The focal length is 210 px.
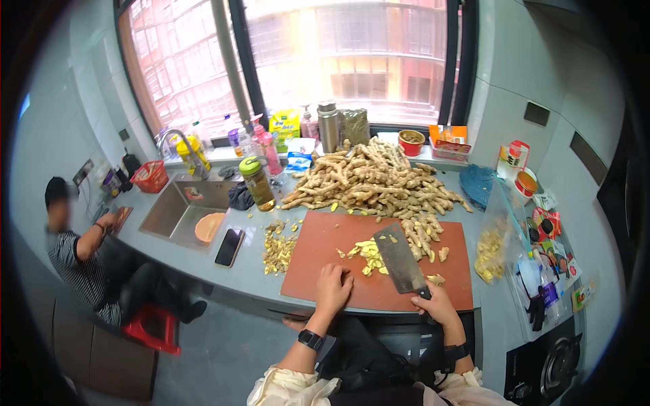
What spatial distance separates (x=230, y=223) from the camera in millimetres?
711

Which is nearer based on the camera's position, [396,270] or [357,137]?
[396,270]

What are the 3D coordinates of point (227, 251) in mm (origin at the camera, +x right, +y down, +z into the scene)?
(-333, 179, 627)

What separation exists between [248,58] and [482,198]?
114.0 cm

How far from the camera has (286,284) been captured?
1.761ft

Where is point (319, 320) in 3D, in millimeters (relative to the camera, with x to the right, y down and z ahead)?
(-15, 277, 414)

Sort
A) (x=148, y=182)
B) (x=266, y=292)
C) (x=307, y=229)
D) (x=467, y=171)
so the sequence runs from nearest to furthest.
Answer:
(x=266, y=292)
(x=307, y=229)
(x=467, y=171)
(x=148, y=182)

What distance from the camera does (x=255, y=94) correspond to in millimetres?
833

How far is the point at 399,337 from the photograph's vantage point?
89.1 cm

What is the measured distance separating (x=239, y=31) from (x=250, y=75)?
0.223m

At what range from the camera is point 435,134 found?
805 mm

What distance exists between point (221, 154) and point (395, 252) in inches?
38.93

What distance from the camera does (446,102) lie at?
0.720m

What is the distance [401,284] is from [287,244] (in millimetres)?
358

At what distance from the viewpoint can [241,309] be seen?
4.055 ft

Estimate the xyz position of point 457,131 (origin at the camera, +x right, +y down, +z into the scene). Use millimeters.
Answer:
(600, -306, 775)

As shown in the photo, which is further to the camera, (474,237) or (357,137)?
(357,137)

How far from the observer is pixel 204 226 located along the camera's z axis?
3.094ft

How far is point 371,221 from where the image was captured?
64.6cm

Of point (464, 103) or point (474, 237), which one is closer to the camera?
point (474, 237)

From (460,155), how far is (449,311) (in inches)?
26.79

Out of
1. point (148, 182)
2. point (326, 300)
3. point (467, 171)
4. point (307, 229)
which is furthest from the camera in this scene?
point (148, 182)

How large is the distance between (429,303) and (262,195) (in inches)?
23.82
